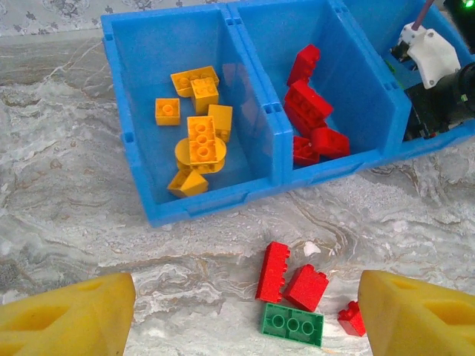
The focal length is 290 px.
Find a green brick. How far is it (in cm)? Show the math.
Location: (283, 322)
Endpoints: (263, 317), (322, 331)
Size in the image = √((322 - 263)² + (331 - 317)²) = 61 px
Physical size ≈ 6.4 cm
Depth = focal length × physical size / size in the image = 290 × 6.4 / 61 = 30.4 cm
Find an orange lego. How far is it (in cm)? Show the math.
Location: (167, 107)
Endpoints: (155, 111), (179, 111)
Size in the image = 179 - 155 = 24 px
Physical size ≈ 3.2 cm
Depth = focal length × physical size / size in the image = 290 × 3.2 / 24 = 38.7 cm
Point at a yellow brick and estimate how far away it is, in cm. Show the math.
Location: (205, 90)
Endpoints: (192, 96), (218, 96)
Size in the image = 218 - 192 = 26 px
Physical size ≈ 3.5 cm
Depth = focal length × physical size / size in the image = 290 × 3.5 / 26 = 39.0 cm
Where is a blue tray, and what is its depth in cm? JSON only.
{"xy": [238, 31], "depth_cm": 34.6}
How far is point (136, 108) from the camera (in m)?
0.405
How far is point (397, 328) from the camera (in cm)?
7.0
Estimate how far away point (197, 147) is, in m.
0.340
